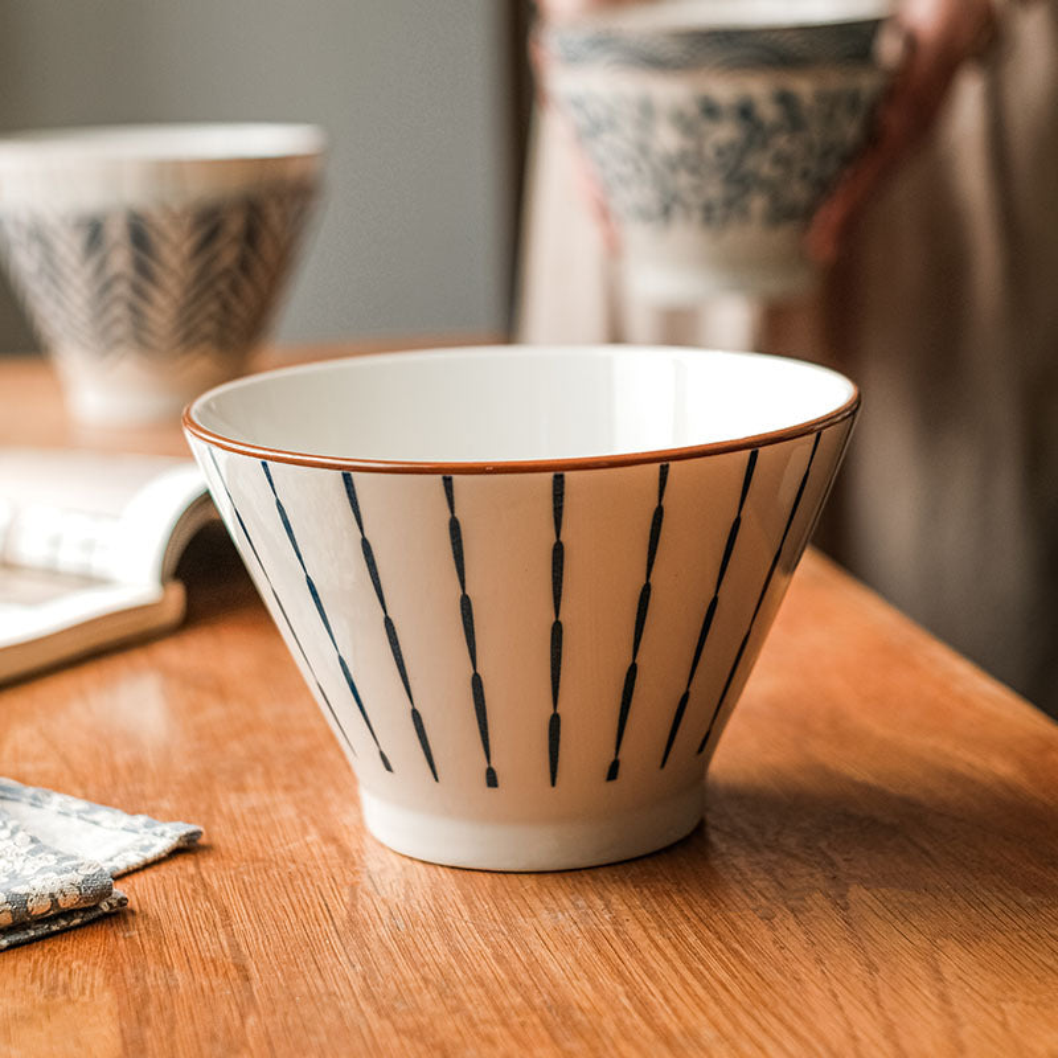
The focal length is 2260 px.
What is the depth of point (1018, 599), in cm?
127.0
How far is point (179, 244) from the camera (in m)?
1.178
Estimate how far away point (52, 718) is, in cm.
76.2
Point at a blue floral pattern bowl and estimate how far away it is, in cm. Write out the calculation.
Position in the image: (716, 143)
Edge pixels: (583, 154), (869, 132)
Span in the image = sqrt((869 - 583)^2 + (154 - 132)^2) = 287 px
Actual span ≈ 13.0 cm
Distance from the camera = focal length * actual span / span in the image = 2260 * 13.0 / 287 = 102.4 cm
